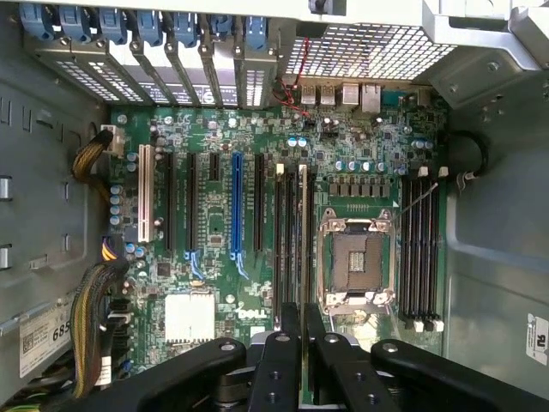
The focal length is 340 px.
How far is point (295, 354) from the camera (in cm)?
9.8
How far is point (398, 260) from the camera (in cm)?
33.2
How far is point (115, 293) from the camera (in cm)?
29.6
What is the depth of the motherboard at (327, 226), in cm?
32.5
